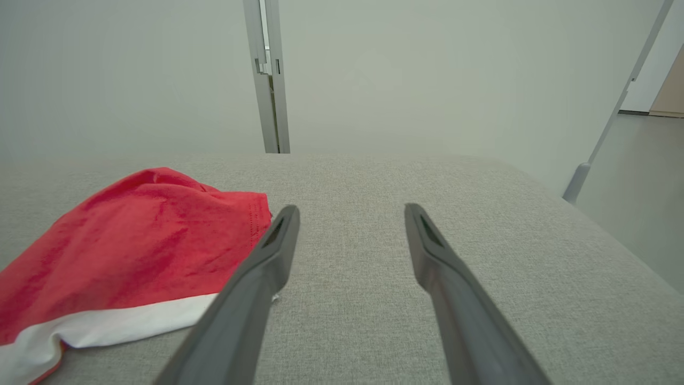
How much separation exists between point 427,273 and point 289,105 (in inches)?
28.43

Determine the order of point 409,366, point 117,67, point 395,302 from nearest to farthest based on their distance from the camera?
point 409,366 → point 395,302 → point 117,67

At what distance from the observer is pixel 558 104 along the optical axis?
0.726 metres

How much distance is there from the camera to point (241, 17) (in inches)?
24.37

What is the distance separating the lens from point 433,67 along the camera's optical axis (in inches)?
26.78

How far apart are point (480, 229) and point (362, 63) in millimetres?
537

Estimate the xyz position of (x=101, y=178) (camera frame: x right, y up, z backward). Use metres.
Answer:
(-0.359, 0.022, -0.380)

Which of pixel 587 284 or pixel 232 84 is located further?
pixel 232 84

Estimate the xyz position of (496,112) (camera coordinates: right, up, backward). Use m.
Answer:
(0.433, 0.227, -0.739)

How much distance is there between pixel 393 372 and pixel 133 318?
20.0 cm

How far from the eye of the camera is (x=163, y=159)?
44.9cm

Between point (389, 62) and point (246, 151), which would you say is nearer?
point (389, 62)

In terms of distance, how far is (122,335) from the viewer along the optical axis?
191 millimetres

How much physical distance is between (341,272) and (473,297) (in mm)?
190

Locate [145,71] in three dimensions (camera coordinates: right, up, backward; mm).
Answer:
(-520, 319, -676)

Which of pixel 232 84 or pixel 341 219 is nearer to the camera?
pixel 341 219

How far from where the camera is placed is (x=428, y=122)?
755mm

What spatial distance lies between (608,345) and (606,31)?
0.819 meters

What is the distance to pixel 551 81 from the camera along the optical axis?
69.5 centimetres

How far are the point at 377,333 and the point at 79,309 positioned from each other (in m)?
0.220

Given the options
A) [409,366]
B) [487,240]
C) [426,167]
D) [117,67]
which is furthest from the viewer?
[117,67]

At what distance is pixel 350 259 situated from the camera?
0.261 metres

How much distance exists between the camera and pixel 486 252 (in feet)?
0.909
